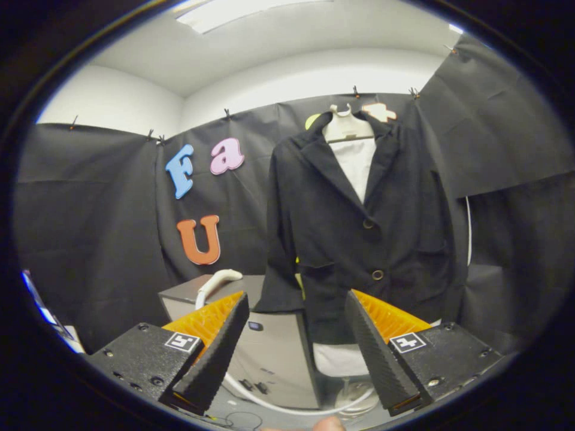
### Is the white garment at column 357, row 164 further back in the scene than pixel column 261, row 76?
a. No b. Yes
a

### what is the distance from camera to pixel column 248, row 136 minus the distance to the pale curved steamer handle at column 215, row 281
a. 14.1 inches b. 20.1 inches
a

### Find the distance between pixel column 409, row 191 and the camera.
a. 14.4 inches b. 48.4 inches c. 26.4 inches d. 7.9 inches
a

### Is it the case that pixel column 426, row 286 lies farther from the camera than pixel column 157, row 233?
a. No b. Yes
a

### What's the depth to pixel column 333, row 295?
a. 14.2 inches b. 3.0 inches c. 6.6 inches
a

### depth from camera for pixel column 255, row 188
a. 69.9 inches b. 37.6 inches c. 20.2 inches d. 130.1 inches
b

